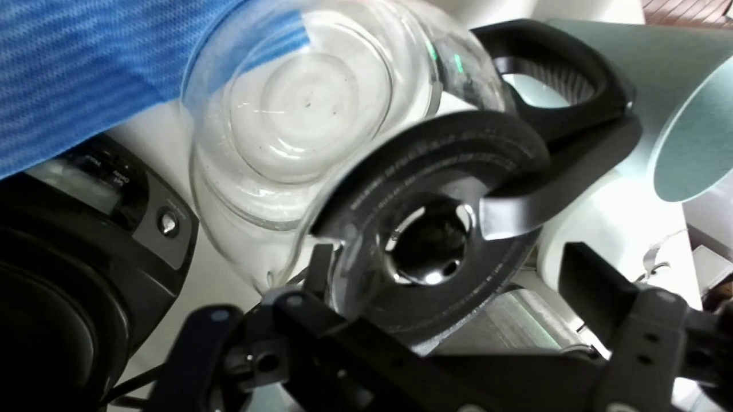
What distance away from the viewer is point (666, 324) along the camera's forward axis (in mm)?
97

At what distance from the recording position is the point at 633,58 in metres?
0.216

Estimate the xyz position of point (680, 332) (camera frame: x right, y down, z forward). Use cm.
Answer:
(6.9, 2.7, 9.4)

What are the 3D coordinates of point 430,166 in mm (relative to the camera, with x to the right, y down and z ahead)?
(20, -14, 138)

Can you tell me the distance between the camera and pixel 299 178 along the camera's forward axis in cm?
28.1

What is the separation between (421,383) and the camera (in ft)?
0.250

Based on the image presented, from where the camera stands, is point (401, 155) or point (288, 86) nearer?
point (401, 155)

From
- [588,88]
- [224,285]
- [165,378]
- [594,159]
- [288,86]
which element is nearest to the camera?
[165,378]

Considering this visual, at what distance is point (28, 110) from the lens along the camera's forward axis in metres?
0.180

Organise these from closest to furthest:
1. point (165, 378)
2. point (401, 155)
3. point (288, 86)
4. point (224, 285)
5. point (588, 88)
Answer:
point (165, 378) → point (401, 155) → point (588, 88) → point (288, 86) → point (224, 285)

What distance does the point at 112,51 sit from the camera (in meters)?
0.202

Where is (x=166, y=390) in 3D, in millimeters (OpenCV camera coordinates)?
(-40, 36, 83)

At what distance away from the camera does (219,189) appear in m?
0.262

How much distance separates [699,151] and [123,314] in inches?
13.04

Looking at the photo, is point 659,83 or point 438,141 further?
point 659,83

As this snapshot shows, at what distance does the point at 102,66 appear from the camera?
201 millimetres

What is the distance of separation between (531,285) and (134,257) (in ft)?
1.248

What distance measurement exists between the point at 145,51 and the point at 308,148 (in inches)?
4.08

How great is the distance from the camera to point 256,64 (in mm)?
233

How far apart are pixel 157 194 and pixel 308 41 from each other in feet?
0.392

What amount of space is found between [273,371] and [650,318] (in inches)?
3.78

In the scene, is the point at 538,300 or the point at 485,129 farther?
the point at 538,300

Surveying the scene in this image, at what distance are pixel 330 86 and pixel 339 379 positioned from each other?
19.8 centimetres
